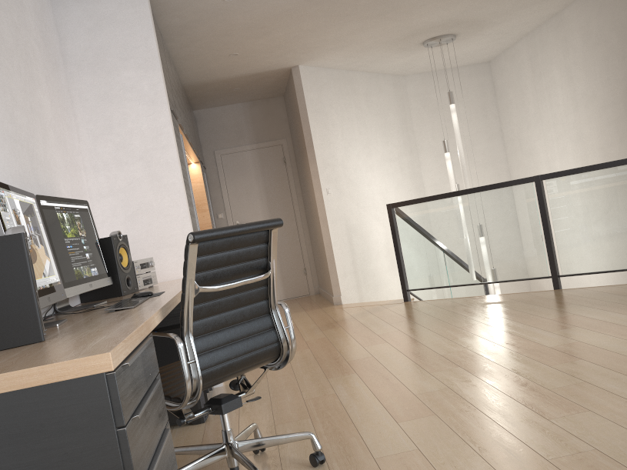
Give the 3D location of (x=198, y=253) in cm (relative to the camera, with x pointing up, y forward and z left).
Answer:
(-6, 236, 40)

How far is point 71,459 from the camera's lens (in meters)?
1.49

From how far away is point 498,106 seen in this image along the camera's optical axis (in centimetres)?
940

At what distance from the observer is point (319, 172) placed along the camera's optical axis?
7.60m

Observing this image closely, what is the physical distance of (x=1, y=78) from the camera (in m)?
3.05

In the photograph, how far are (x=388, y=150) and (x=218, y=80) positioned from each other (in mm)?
2431

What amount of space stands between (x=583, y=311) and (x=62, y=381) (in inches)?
161

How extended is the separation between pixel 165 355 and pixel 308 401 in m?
0.81

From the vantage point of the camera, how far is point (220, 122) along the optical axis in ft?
29.7

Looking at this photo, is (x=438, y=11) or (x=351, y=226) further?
(x=351, y=226)

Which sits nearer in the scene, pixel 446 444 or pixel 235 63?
pixel 446 444

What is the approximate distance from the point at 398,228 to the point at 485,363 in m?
3.20

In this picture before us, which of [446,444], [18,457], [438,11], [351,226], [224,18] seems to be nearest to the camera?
[18,457]

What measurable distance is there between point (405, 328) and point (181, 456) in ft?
8.54

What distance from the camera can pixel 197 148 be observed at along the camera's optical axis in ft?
25.5

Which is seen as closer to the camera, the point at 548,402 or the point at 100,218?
the point at 548,402

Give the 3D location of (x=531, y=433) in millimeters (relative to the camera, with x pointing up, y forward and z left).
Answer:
(-763, 2615, -839)

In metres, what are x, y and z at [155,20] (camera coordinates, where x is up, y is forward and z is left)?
(1.52, 4.83, 1.12)

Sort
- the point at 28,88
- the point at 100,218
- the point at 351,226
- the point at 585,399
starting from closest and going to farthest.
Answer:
the point at 585,399
the point at 28,88
the point at 100,218
the point at 351,226

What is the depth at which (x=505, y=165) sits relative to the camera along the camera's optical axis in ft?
31.0

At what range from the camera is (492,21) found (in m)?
7.20

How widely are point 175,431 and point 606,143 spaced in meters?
5.34

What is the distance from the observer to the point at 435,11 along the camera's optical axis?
21.1ft
